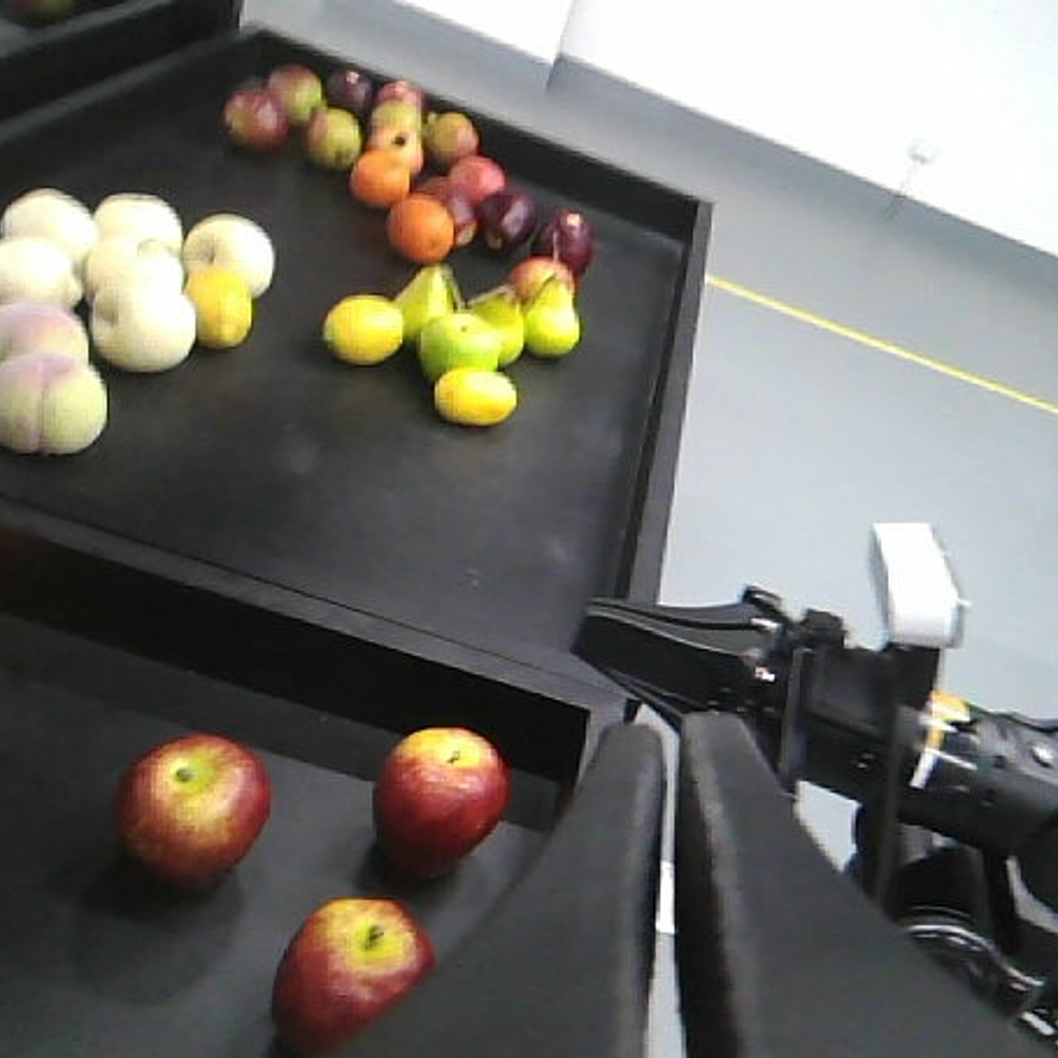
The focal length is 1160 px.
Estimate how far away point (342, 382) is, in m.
1.078
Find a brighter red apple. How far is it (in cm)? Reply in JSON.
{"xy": [445, 780], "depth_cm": 66.2}
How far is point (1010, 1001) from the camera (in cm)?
50.1
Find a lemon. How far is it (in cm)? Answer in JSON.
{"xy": [366, 324], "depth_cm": 108.8}
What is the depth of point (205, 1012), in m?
0.596
